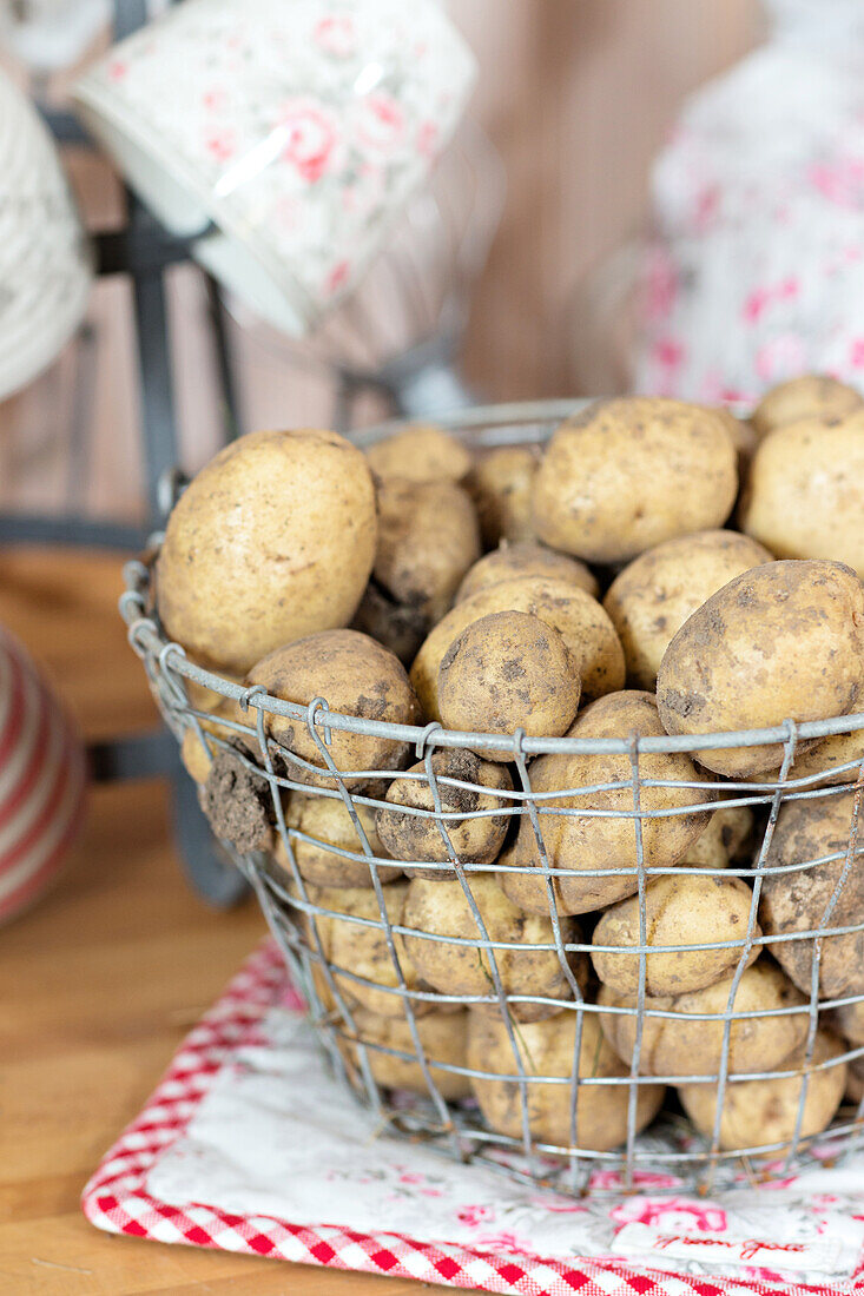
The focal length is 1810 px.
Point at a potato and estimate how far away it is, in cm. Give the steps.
Pixel: (268, 546)
Edges: (184, 647), (350, 444)
Apparent span = sqrt((350 - 184)**2 + (647 - 444)**2) = 262 px
Physical span ~ 7.2 cm
Depth = focal length * physical span / apparent span = 1810 * 7.2 / 262 = 49.7 cm
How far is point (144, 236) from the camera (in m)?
0.616
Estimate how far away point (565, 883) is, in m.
0.445
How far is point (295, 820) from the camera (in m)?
0.480
